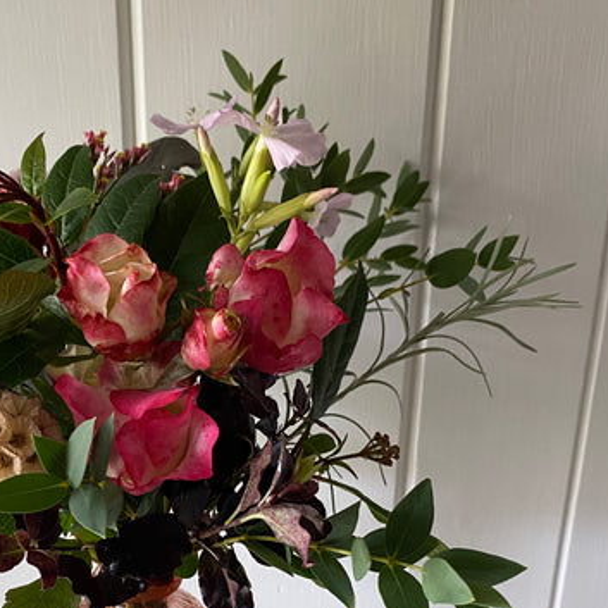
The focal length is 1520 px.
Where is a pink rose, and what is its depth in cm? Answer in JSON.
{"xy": [145, 428], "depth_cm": 71.4}
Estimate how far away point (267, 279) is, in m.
0.720
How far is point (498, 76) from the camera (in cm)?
101.8
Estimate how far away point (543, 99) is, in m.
1.021
